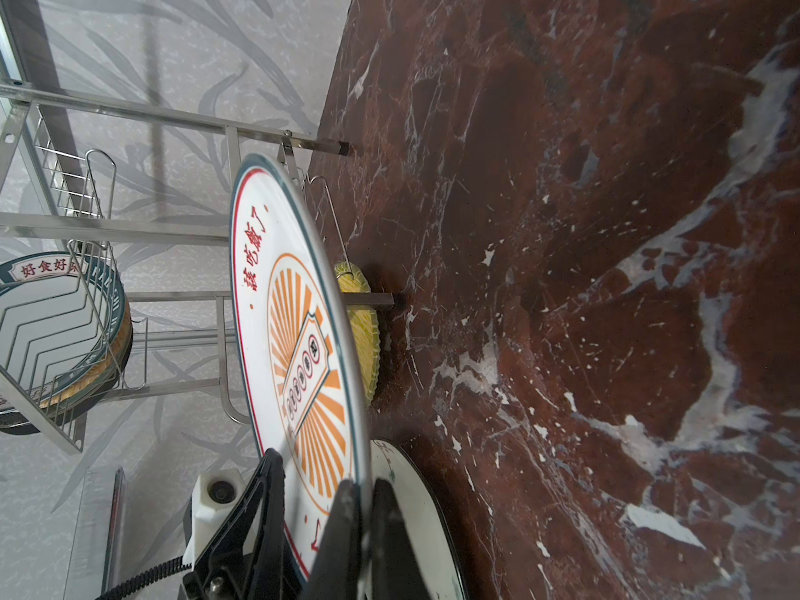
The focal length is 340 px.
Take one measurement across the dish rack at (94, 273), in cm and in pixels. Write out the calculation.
Actual size: about 35.2 cm
Opposite edges: (59, 447), (123, 101)
Size in the image = sqrt((123 - 59)^2 + (447 - 101)^2) = 352 px
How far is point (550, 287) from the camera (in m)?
0.20
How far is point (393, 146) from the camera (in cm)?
35.2
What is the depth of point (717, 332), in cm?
13.6
